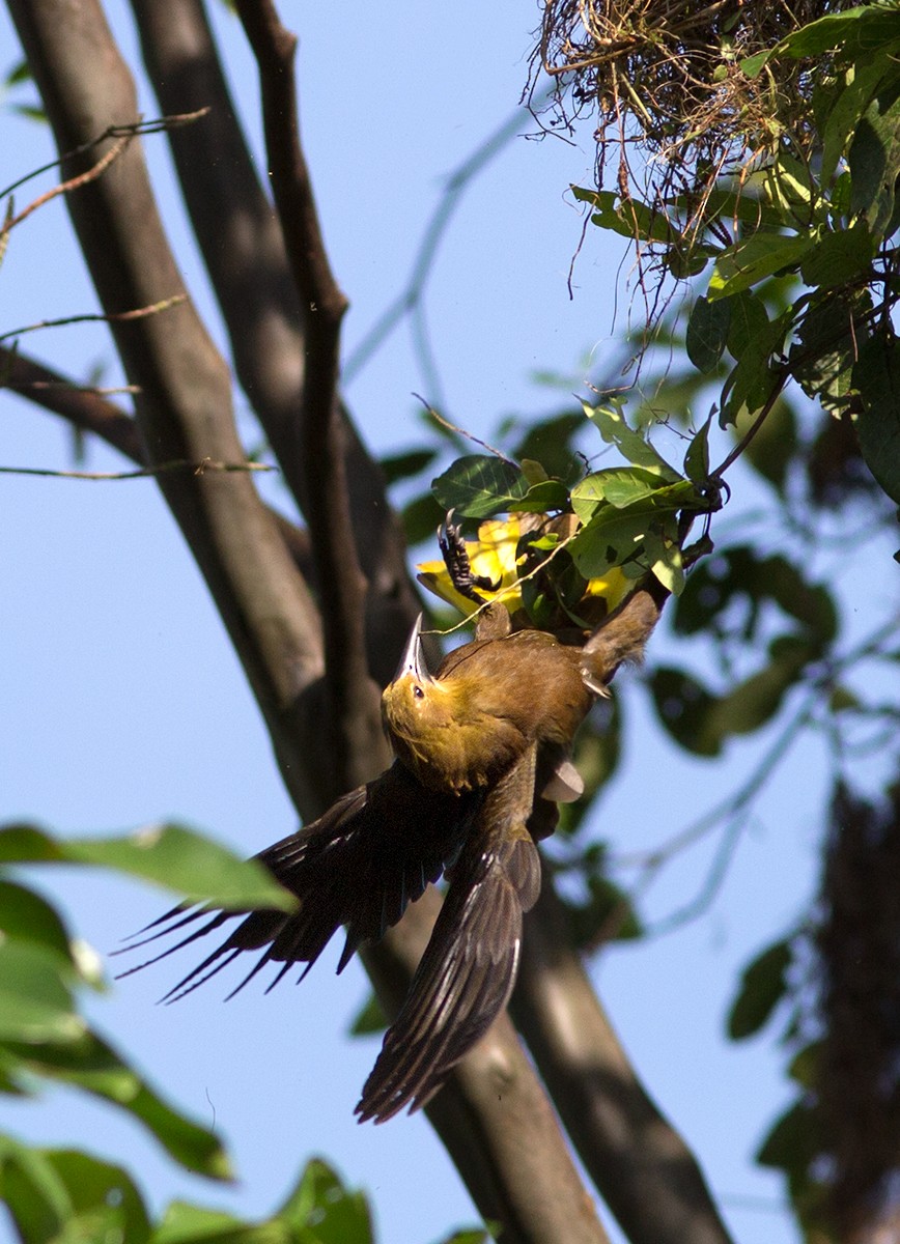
**gripper aperture needed for the sunlit leaf near (479, 486)?**
2.7 cm

**How far is the sunlit leaf near (479, 486) from the flying bird near (428, 836)?**
18.0 cm

**How far off is the flying bird from whoever took this picture?**
105.7 cm

